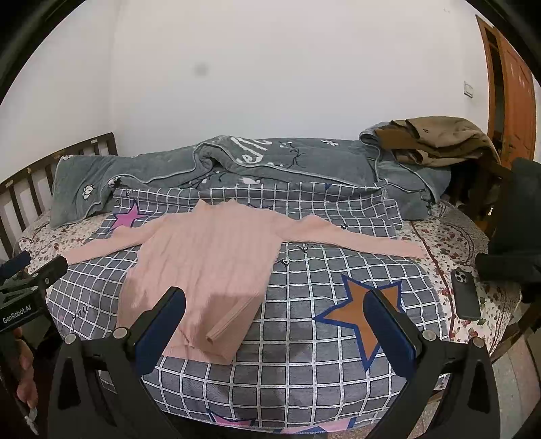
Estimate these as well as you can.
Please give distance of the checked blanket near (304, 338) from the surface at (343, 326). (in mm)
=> They're about 66 millimetres apart.
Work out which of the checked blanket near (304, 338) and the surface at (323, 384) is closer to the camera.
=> That would be the surface at (323, 384).
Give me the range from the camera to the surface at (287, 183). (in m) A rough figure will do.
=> Looks like 0.68 metres.
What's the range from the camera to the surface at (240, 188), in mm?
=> Roughly 676 millimetres.
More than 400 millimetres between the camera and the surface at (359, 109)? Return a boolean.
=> True
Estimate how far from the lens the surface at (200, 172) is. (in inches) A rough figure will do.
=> Somewhere near 28 inches.
